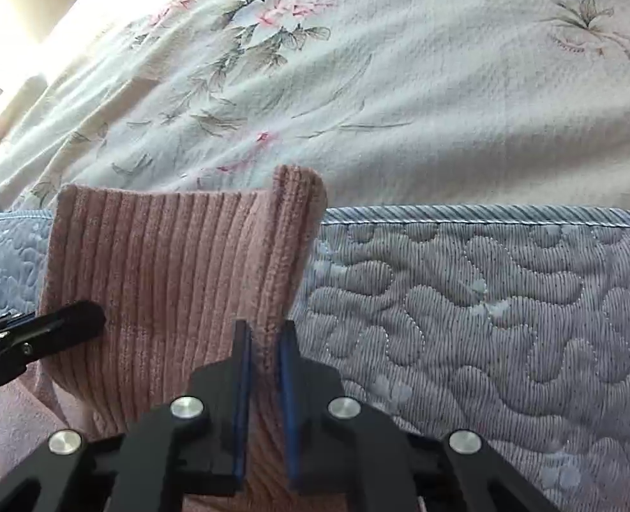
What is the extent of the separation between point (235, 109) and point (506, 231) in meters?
0.227

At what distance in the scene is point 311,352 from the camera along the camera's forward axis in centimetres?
20.0

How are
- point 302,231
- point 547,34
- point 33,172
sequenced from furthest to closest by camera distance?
point 33,172 → point 547,34 → point 302,231

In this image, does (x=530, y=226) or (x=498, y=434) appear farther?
(x=530, y=226)

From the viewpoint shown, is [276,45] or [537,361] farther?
[276,45]

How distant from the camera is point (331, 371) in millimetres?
100

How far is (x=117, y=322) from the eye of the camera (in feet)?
0.512

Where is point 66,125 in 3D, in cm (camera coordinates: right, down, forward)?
(-31.3, -16.6, 40.4)

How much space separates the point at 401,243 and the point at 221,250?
0.328ft

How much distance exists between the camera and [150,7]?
1.607ft

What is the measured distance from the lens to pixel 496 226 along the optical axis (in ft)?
0.603

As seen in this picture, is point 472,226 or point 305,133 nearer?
point 472,226

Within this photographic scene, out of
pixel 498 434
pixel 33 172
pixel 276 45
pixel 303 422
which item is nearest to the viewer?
pixel 303 422

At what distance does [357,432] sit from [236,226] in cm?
9.3

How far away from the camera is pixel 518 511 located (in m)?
0.054

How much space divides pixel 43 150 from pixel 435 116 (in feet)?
1.496

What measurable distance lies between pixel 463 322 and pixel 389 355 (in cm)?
3.9

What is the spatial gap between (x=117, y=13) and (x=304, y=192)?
2.304 ft

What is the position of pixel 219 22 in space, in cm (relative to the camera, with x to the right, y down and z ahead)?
(-10.5, -27.3, 39.0)

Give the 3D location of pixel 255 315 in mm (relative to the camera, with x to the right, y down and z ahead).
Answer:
(-18, 18, 117)

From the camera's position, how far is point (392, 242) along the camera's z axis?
20.7cm

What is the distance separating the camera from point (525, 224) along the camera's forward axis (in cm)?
17.7

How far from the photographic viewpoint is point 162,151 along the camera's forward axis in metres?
0.304
